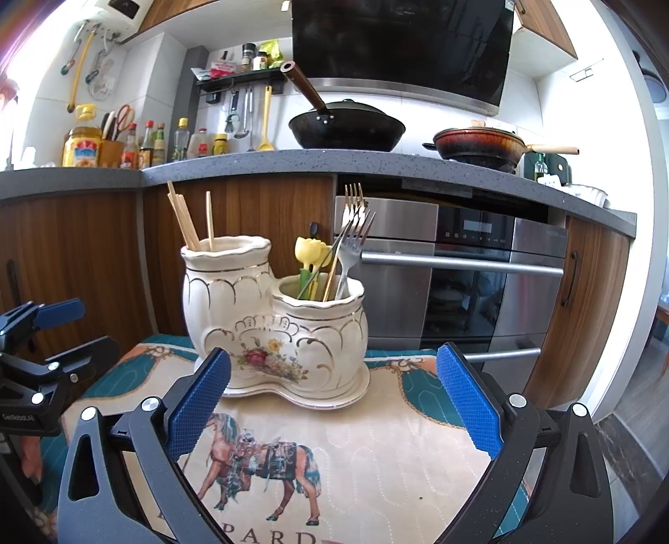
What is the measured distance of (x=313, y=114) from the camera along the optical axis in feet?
1.892

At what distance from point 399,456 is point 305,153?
0.455 meters

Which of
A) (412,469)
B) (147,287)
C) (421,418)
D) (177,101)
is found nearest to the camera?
(412,469)

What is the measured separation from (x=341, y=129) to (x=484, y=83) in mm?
755

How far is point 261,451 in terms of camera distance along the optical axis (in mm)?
170

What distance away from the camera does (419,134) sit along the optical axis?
916 millimetres

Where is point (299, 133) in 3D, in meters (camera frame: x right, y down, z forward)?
(-0.103, -0.416, 0.664)

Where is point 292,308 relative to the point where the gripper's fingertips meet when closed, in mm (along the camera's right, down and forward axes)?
(-33, -13, 62)

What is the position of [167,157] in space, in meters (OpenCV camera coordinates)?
(-0.705, -0.500, 0.832)

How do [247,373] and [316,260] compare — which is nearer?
[247,373]

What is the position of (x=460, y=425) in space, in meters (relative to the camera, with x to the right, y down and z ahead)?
(0.120, 0.141, 0.194)

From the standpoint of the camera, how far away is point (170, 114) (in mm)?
820

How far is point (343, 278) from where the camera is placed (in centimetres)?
24.5

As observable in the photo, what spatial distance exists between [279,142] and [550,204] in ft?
3.202

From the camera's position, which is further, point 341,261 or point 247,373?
point 341,261

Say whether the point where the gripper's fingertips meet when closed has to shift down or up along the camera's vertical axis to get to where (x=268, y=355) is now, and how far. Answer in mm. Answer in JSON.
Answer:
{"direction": "down", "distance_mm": 29}

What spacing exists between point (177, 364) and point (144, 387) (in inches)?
2.29

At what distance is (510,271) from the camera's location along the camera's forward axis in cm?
43.9

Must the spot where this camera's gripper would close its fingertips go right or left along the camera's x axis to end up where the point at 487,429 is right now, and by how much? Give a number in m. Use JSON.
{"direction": "right", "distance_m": 0.047}

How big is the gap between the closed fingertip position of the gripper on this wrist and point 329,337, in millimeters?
64

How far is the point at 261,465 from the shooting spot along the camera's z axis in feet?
0.513

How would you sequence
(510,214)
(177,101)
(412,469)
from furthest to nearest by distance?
(177,101)
(510,214)
(412,469)

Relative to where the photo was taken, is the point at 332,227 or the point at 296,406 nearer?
the point at 296,406

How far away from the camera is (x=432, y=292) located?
0.506 m

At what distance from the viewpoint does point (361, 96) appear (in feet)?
2.907

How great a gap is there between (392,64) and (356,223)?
0.930m

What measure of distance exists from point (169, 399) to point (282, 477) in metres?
0.137
